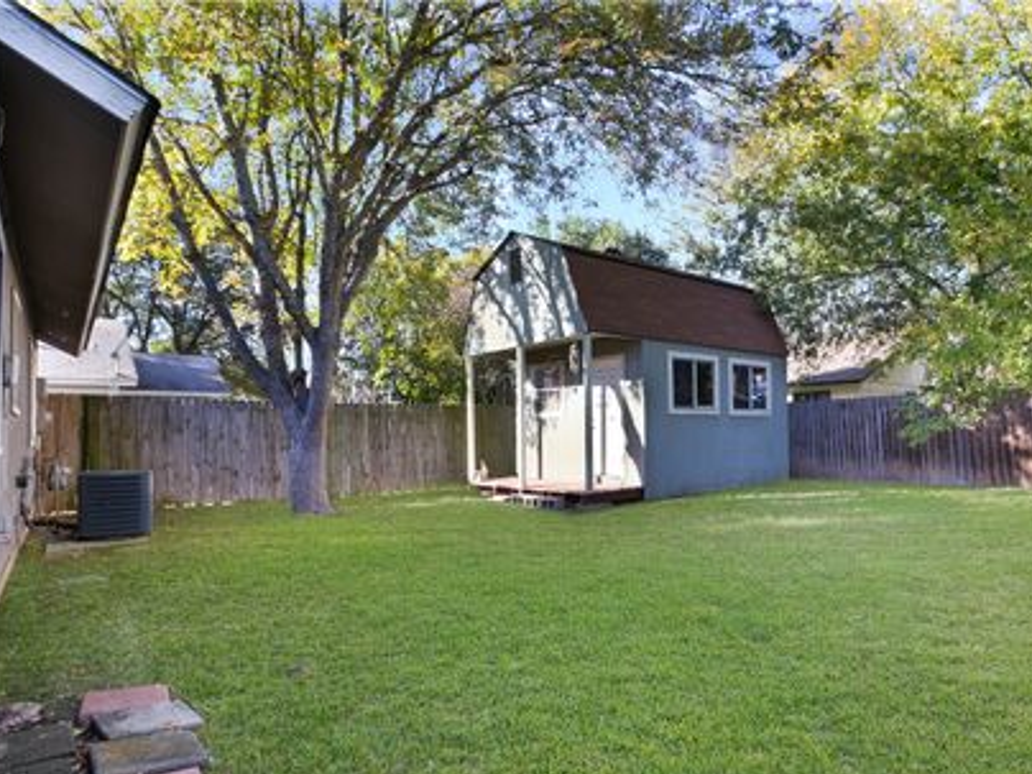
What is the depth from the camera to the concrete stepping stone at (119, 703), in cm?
246.1
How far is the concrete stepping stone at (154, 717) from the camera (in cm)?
226.0
